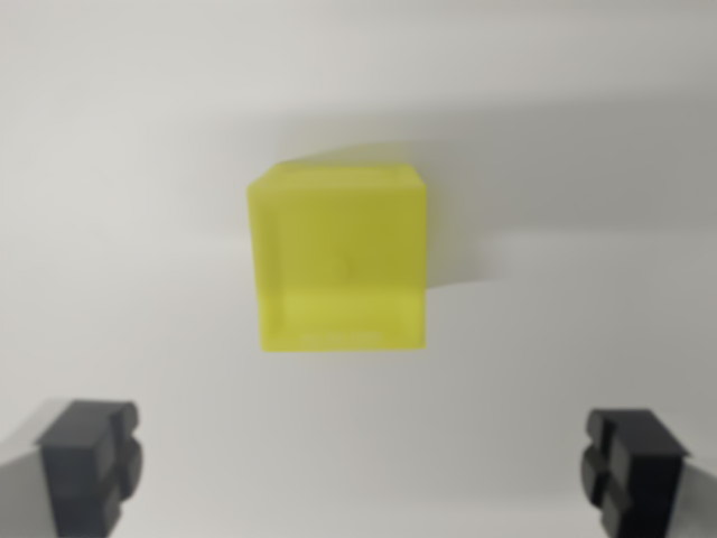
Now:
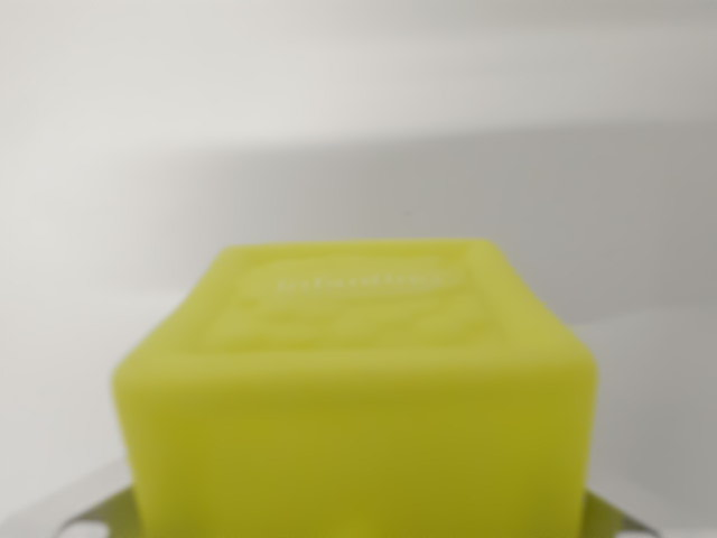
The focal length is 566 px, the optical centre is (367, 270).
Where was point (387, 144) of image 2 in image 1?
[360, 125]
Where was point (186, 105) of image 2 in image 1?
[203, 92]
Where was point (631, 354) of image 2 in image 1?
[553, 296]
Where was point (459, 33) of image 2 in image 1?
[417, 39]
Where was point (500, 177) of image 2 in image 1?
[449, 153]
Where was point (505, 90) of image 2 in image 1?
[453, 84]
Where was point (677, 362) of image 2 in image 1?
[590, 303]
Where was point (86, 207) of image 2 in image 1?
[122, 172]
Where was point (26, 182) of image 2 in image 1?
[75, 150]
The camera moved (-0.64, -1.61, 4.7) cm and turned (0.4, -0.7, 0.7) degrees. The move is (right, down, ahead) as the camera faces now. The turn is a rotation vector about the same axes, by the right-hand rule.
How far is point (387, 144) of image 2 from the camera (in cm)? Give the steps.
In image 1: (360, 125)
Lens distortion: small
With the camera's turn undone = (360, 125) rotated by (-0.4, 0.7, -0.7) degrees = (365, 129)
Disparity in x = 365 - 387 = -22 px
Pixels from centre = 365 - 367 = -2 px
Depth = (focal length × move right - pixels from centre × move ahead) / disparity = (566 × (-0.64) - (-2) × 4.7) / (-22) = (-362.24 - (-9.4)) / (-22) = -352.84 / (-22) = 16.0 cm
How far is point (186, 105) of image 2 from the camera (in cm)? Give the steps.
In image 1: (203, 92)
Lens distortion: small
With the camera's turn undone = (203, 92) rotated by (-0.4, 0.7, -0.7) degrees = (209, 99)
Disparity in x = 209 - 186 = 23 px
Pixels from centre = 209 - 367 = -158 px
Depth = (focal length × move right - pixels from centre × move ahead) / disparity = (566 × (-0.64) - (-158) × 4.7) / 23 = (-362.24 - (-742.6)) / 23 = 380.36 / 23 = 16.5 cm
